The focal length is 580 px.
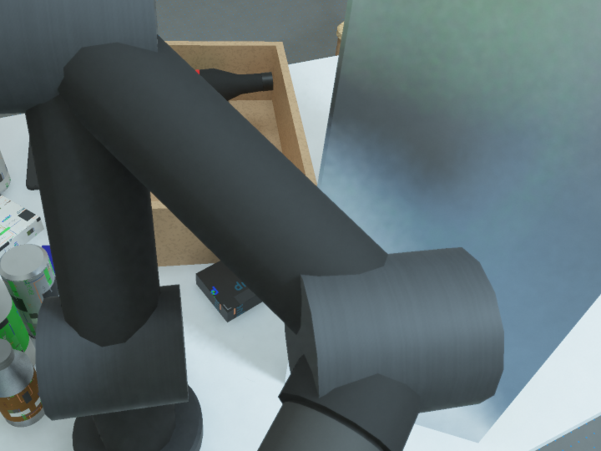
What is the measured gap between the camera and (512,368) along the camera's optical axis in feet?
1.885

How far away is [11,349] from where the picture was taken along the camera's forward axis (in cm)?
58.6

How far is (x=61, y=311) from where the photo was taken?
481 millimetres

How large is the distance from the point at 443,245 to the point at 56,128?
1.011 ft

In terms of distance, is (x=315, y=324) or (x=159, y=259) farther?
(x=159, y=259)

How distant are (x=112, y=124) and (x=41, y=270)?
346mm

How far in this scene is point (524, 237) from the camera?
450 mm

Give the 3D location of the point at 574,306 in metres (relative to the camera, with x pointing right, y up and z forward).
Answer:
(0.231, -0.069, 0.489)

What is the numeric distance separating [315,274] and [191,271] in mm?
507

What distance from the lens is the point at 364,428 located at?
1.052 ft

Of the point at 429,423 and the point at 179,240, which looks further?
the point at 179,240

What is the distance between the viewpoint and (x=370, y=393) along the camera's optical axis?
0.328 meters

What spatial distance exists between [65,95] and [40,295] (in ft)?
1.189

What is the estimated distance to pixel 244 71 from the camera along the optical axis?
1.056 meters

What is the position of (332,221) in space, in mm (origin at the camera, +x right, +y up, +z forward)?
(20, 2, 364)

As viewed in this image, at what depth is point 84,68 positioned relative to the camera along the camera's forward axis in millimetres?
365

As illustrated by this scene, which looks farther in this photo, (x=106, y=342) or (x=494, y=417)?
(x=494, y=417)
